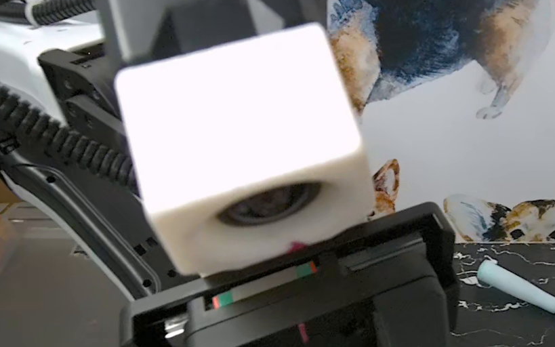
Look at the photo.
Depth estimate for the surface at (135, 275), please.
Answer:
35.0 centimeters
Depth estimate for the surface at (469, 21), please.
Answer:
50.7 centimeters
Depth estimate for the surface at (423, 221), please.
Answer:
13.2 centimeters
